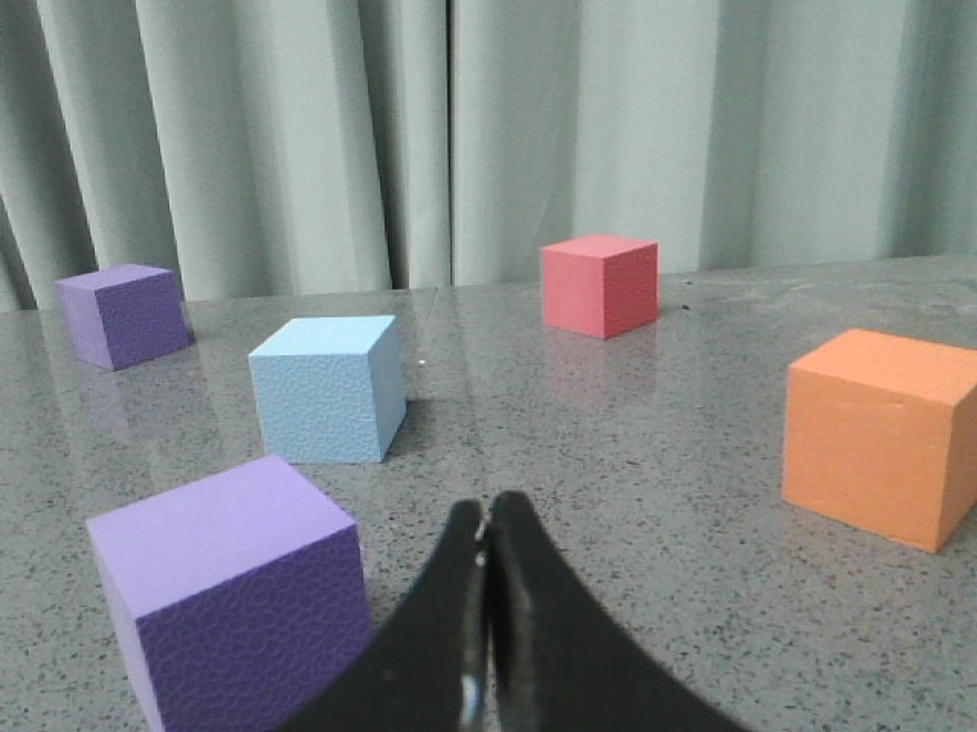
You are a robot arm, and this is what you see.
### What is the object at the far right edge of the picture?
It is an orange cube.

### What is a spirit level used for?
A spirit level is used to check whether a surface is perfectly horizontal or vertical.

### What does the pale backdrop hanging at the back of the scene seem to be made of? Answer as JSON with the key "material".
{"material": "fabric"}

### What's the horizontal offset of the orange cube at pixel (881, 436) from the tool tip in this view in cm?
Right 14.4 cm

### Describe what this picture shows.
Five colored cubes, two purple, one light blue, one red and one orange, sit on a speckled gray surface in front of a pale curtain, with a dark gripper at the bottom.

